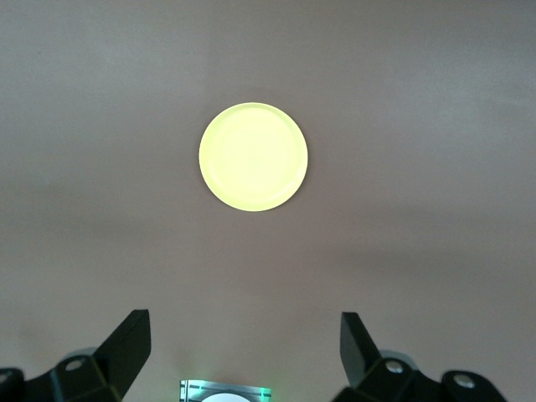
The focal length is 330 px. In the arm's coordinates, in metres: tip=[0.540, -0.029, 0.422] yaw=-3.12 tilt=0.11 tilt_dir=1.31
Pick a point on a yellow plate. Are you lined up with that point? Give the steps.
Yellow plate: at (254, 146)
Going straight down, the gripper lands at: (268, 183)
Error right in the image: about -0.025 m
Error up in the image: about 0.065 m
Image right, in the arm's axes = (cos(yaw), sin(yaw)) = (cos(-3.12), sin(-3.12)) = (-1.000, -0.022)
Image up, in the arm's axes = (-sin(yaw), cos(yaw)) = (0.022, -1.000)
Move = error right * image right + error up * image up = -0.025 * (-1.000, -0.022) + 0.065 * (0.022, -1.000) = (0.026, -0.064) m
Target = tip + move = (0.540, -0.029) + (0.026, -0.064) = (0.566, -0.093) m
Length of the move = sqrt(0.026^2 + (-0.064)^2) = 0.069 m
Lined up (within 0.02 m)? 0.069 >= 0.02, so no
